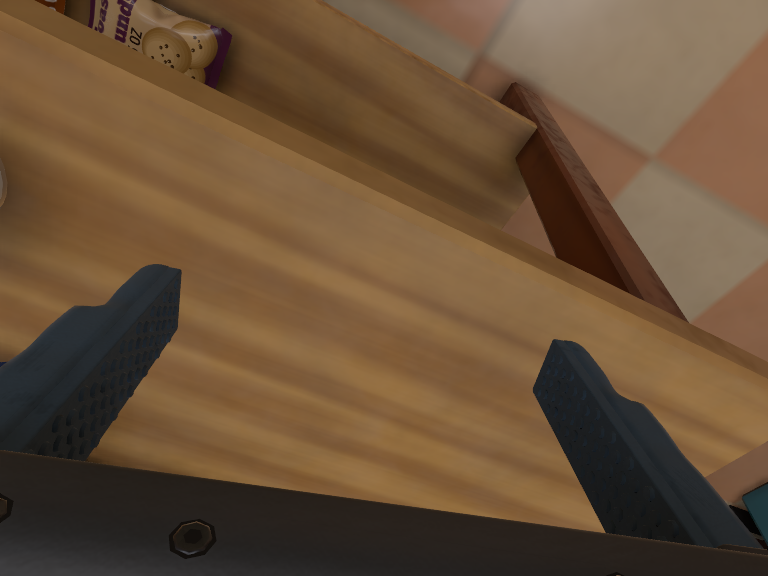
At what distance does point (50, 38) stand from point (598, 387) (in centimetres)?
28.5

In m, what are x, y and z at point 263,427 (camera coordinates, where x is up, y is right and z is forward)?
(-0.118, -0.102, 0.426)

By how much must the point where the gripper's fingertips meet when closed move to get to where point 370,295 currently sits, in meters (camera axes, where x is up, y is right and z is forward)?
(0.009, -0.004, 0.180)

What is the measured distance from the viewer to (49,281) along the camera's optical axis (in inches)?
13.06

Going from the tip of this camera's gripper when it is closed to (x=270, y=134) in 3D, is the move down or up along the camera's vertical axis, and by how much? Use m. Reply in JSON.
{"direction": "up", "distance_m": 0.099}

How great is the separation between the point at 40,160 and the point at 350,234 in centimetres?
17.5

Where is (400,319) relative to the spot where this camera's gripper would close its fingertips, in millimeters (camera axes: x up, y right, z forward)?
(-8, 16, 193)

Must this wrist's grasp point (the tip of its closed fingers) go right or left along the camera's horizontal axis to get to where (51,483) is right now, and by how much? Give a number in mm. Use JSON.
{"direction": "left", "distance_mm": 32}

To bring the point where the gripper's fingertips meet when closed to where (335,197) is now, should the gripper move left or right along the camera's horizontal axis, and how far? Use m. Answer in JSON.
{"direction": "left", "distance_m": 0.023}

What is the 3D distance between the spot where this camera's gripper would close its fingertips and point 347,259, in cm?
16.7

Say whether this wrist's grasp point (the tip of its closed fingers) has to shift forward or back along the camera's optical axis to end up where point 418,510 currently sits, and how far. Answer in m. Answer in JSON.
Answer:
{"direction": "back", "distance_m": 0.088}

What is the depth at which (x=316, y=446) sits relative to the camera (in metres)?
0.441

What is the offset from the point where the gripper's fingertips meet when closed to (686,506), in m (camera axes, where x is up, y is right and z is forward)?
(-0.028, 0.062, -0.056)

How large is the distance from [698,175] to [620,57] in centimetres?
34.8

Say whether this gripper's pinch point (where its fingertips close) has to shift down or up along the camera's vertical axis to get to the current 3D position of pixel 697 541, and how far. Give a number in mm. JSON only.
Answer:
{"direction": "down", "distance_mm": 31}

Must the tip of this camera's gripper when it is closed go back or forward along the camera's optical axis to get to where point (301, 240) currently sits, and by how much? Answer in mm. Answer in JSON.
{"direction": "forward", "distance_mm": 155}

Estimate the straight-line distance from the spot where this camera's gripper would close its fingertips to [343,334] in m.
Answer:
0.206

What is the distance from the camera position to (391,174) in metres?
0.880

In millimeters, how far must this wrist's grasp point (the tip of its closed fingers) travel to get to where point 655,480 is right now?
82

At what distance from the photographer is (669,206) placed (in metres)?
1.179
